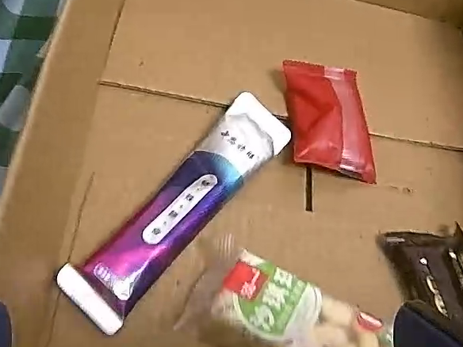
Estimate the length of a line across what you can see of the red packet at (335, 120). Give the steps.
True span ≈ 4.6 cm
Edges: (291, 127), (364, 117)
Span in pixels = √((364 − 291)² + (127 − 117)²) = 74 px
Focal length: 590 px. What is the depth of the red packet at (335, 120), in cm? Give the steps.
Distance from the camera = focal length × true span / span in pixels = 590 × 4.6 / 74 = 36.7 cm
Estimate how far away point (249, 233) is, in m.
0.320
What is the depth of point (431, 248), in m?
0.309
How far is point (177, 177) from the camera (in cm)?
31.8
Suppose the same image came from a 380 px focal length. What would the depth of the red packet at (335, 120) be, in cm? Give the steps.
Distance from the camera = focal length × true span / span in pixels = 380 × 4.6 / 74 = 23.6 cm
